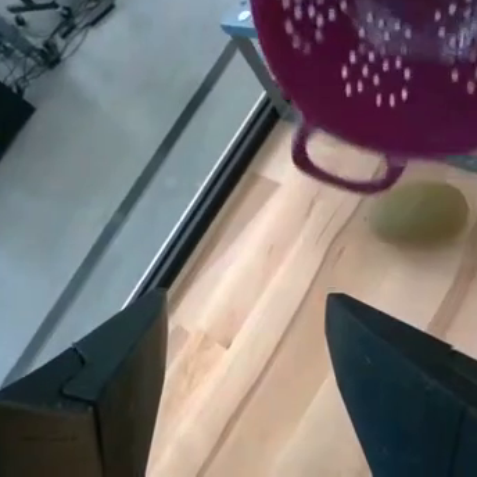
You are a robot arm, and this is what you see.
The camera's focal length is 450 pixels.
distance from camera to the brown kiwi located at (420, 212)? Somewhere near 32.2 centimetres.
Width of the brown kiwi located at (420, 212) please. The brown kiwi located at (420, 212): about 6.6 centimetres.
